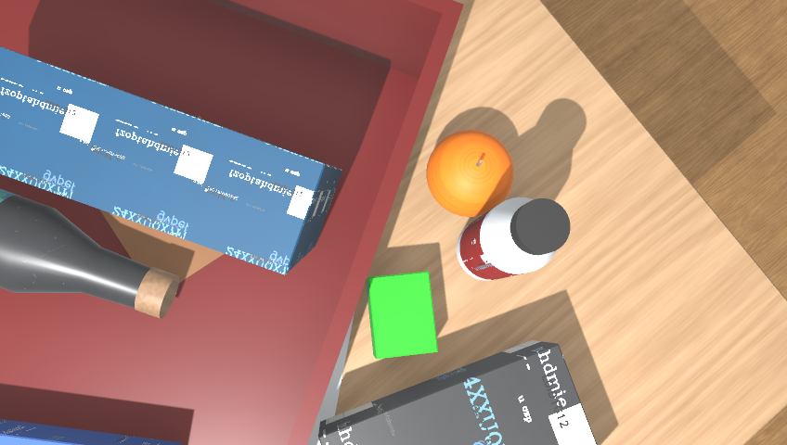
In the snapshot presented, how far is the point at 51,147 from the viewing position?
351 millimetres

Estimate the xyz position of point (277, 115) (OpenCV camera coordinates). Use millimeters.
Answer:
(-86, -79, 522)

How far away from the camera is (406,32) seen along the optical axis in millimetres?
463

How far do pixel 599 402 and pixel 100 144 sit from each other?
37.9 cm

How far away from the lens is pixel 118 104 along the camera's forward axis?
0.350m

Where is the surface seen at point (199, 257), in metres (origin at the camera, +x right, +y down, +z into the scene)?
(-0.137, 0.025, 0.502)

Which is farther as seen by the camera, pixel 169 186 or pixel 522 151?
pixel 522 151

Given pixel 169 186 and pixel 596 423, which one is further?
pixel 596 423

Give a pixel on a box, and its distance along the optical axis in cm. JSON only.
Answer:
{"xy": [160, 165], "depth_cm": 35.2}

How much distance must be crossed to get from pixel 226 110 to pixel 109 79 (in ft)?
0.287

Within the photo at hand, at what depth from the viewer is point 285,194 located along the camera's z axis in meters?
0.354

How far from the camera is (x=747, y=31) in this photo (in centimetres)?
157.8

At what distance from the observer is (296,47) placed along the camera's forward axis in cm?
53.0

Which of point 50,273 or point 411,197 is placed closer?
point 50,273

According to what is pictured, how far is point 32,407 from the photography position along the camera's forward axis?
0.482m

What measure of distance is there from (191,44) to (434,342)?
0.281 metres

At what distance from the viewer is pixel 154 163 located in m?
0.352

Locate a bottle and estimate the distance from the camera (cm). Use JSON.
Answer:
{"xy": [512, 238], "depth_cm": 39.3}

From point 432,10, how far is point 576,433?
10.86 inches
